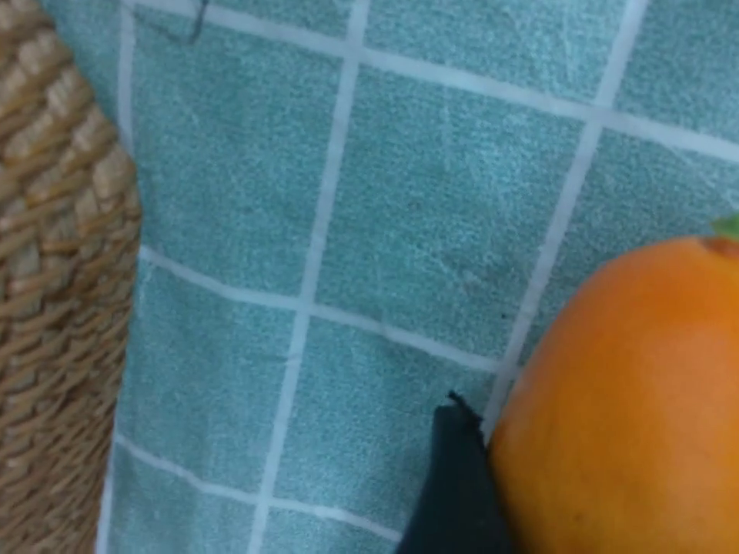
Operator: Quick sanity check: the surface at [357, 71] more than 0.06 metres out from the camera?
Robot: Yes.
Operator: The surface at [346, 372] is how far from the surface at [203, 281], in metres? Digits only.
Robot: 0.033
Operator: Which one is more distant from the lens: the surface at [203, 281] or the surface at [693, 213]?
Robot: surface at [203, 281]
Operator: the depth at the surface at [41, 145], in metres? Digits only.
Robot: 0.111
